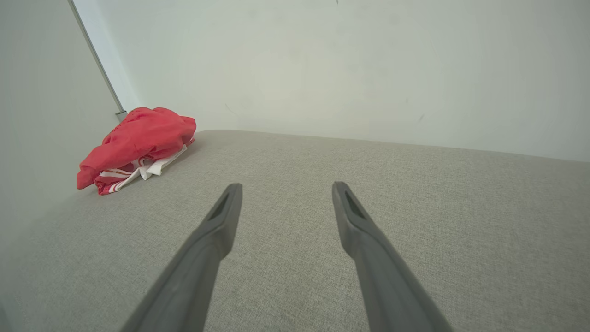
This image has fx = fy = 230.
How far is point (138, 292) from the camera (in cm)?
21.9
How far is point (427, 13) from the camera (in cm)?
41.4
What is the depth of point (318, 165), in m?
0.346
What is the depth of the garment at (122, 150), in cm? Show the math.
Real span ≈ 21.0 cm
Opposite edges: (77, 179), (180, 115)
Apparent span = sqrt((180 - 77)^2 + (179 - 115)^2) = 121 px
Depth = focal length * real span / apparent span = 230 * 21.0 / 121 = 39.9 cm
